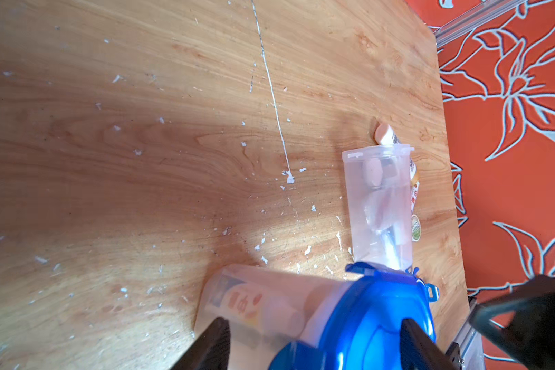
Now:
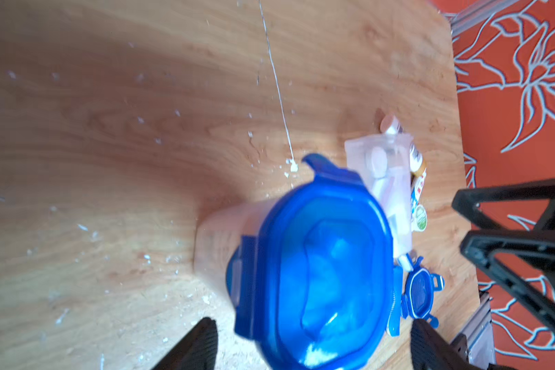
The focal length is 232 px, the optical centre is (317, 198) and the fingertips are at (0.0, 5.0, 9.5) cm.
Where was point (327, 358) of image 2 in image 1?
out of view
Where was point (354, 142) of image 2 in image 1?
[352, 153]
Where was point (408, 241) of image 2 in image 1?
[405, 253]
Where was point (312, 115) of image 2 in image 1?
[308, 123]
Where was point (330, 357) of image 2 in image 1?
out of view
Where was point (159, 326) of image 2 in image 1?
out of view
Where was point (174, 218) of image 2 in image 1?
[158, 242]
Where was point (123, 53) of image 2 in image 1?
[97, 50]
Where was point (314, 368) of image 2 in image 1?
out of view
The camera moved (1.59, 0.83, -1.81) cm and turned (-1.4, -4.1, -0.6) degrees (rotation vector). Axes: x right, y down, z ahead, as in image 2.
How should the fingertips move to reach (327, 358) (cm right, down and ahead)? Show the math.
Same point in image 1: out of view, so can't triangulate
Depth by eye: about 9.9 cm
Right of the camera: about 0.4 cm
Down from the camera: about 6.3 cm
From the fingertips = (right, down, depth) - fingertips = (0.4, 6.3, 9.9) - (0.0, 5.0, 9.5) = (0.4, 1.3, 0.4) cm
Is that point where the fingertips would close? maybe
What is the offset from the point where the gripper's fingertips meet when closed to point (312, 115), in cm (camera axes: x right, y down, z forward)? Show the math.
Same point in image 1: (308, 123)
Lens distortion: small
Corrected for the turn = (308, 123) rotated by (1.4, 4.1, 0.6) degrees = (325, 117)
Shift in x = 325 - 312 = 13 px
Pixels from centre = 325 - 317 = 8 px
Depth = (focal length * move right - pixels from centre * move ahead) / shift = (232 * 1.59 - 8 * (-1.81)) / 13 = (368.88 - (-14.48)) / 13 = 383.36 / 13 = 29.5 cm
Right of the camera: about -0.6 cm
Down from the camera: about -9.9 cm
From the fingertips = (right, down, depth) - fingertips = (-0.6, -9.9, 29.5) - (0.0, 5.0, 9.5) = (-0.6, -14.9, 20.0) cm
Is that point where the fingertips would close? no
